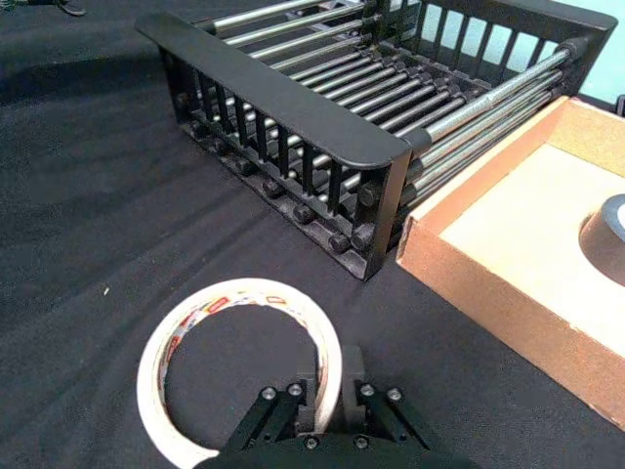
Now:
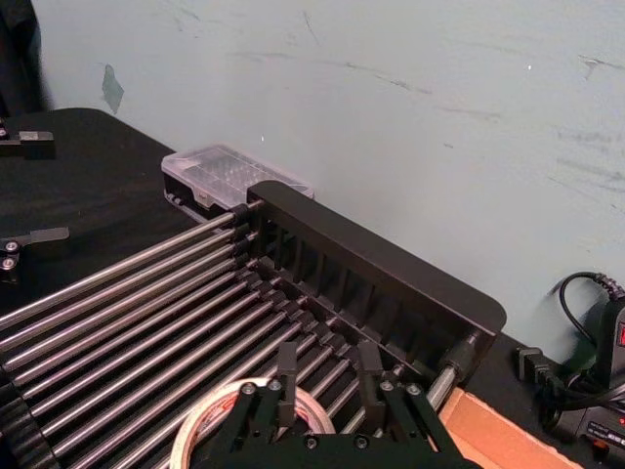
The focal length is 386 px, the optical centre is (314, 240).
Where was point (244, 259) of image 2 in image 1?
[368, 40]
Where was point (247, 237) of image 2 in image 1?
[372, 18]
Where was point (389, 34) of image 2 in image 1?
out of view
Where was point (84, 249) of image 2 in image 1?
hidden
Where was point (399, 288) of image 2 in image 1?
[518, 16]
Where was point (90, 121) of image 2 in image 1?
out of view
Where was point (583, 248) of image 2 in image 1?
out of view
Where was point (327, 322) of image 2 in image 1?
[443, 79]
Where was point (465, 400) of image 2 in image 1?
[568, 105]
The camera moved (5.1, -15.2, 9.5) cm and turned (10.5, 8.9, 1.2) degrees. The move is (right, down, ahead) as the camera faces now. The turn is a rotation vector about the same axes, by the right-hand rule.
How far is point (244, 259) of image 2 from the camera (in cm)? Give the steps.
In image 1: (368, 40)
Lens distortion: small
Corrected for the turn = (368, 40) rotated by (-10.5, -8.9, -1.2) degrees = (303, 124)
Disparity in y = 124 - 259 = -135 px
Pixels from centre = 124 - 240 = -116 px
Depth = (focal length * move down - pixels from centre * move ahead) / disparity = (386 * (-15.2) - (-116) * 9.5) / (-135) = (-5867.2 - (-1102)) / (-135) = -4765.2 / (-135) = 35.3 cm
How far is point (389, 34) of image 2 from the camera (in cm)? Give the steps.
In image 1: out of view, so can't triangulate
Estimated depth: about 30.2 cm
